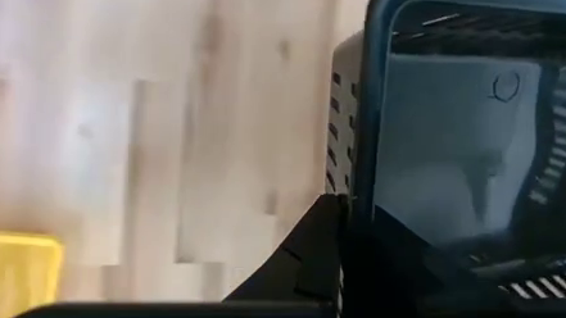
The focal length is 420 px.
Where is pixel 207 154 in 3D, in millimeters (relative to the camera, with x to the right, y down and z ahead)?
(-66, -4, 376)

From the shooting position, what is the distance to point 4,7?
0.33 metres

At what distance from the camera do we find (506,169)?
164 millimetres

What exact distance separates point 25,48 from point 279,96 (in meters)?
0.20

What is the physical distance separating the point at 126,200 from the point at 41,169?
67mm

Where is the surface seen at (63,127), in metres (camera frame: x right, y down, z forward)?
(-0.172, -0.025, 0.342)

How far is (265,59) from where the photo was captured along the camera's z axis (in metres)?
0.39

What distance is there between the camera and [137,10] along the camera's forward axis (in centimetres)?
35.3

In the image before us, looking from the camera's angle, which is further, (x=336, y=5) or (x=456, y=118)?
(x=336, y=5)

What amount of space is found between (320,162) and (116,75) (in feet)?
0.64

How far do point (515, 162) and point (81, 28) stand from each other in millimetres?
327

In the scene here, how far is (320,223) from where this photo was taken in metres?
0.09

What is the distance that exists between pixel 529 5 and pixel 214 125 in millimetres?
311

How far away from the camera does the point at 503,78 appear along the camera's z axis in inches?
6.07

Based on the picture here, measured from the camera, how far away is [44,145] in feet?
1.11

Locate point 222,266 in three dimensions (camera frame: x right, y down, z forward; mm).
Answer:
(-54, 96, 386)

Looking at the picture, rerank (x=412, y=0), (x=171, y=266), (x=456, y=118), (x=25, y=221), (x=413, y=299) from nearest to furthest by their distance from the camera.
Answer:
(x=413, y=299)
(x=412, y=0)
(x=456, y=118)
(x=25, y=221)
(x=171, y=266)

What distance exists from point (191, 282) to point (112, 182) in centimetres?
11.0

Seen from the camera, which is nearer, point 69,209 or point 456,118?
point 456,118

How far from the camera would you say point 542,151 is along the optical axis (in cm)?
16.6

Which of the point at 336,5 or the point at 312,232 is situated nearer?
the point at 312,232

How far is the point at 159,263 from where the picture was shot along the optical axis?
37.0cm

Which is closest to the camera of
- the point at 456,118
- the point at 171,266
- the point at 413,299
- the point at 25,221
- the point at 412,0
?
the point at 413,299
